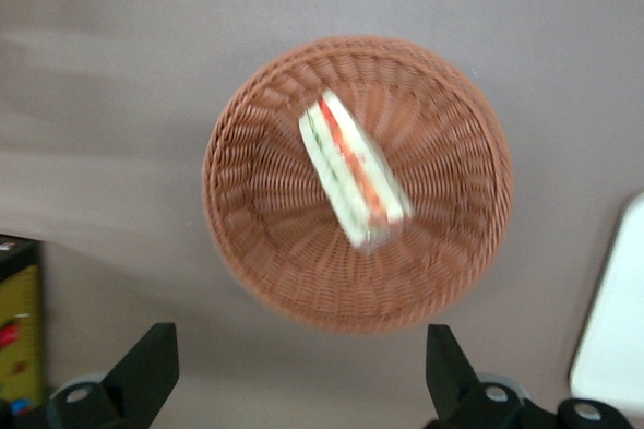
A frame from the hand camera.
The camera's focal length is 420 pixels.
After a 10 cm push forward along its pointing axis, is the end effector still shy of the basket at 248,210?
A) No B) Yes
B) Yes

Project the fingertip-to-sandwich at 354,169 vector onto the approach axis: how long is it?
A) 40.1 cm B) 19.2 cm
B) 19.2 cm

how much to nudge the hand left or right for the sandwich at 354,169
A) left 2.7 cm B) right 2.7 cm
B) right 2.7 cm

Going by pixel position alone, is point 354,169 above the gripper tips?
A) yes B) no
A) yes

